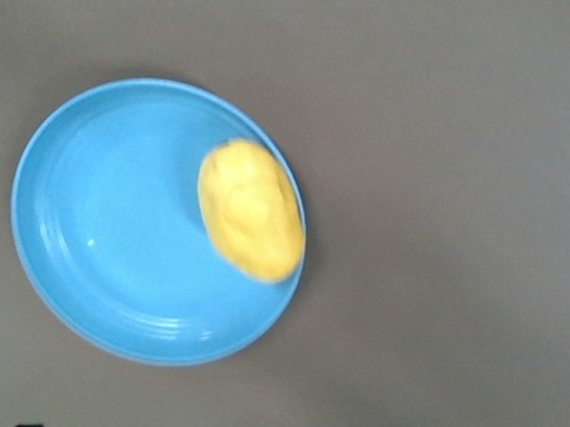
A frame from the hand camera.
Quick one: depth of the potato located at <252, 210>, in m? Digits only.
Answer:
0.328
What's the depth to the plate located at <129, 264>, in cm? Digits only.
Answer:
39.8
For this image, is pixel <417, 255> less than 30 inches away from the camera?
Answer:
yes
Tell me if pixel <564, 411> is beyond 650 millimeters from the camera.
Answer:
no
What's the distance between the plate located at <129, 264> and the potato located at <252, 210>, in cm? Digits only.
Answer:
11.9
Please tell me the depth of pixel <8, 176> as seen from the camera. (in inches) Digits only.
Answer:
15.3
